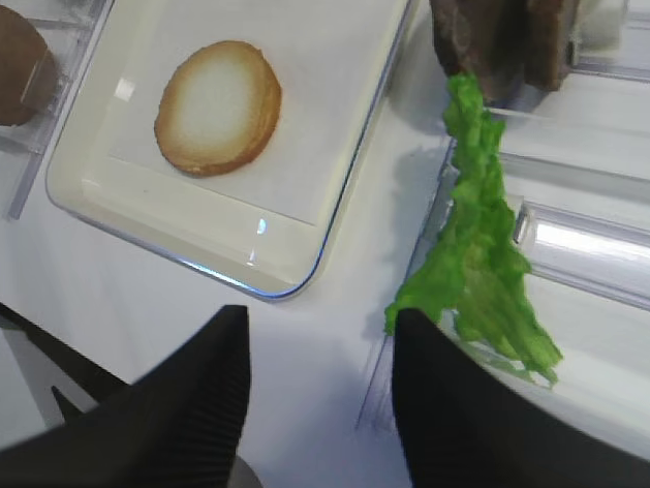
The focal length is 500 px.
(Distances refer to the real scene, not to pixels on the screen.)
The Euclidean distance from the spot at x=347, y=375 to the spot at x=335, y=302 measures 1.6 in.
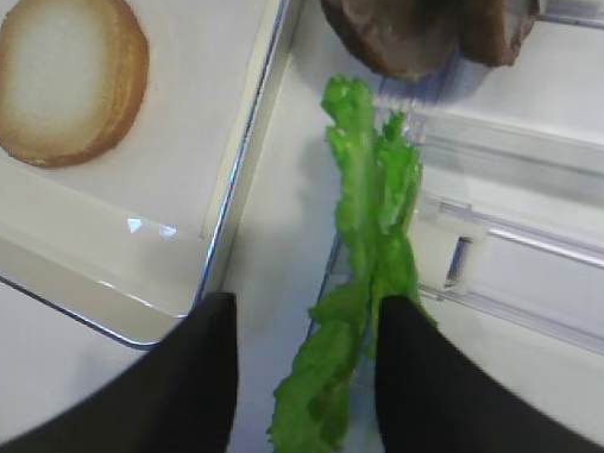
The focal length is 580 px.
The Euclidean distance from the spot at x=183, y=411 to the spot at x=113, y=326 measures 7.6 in.
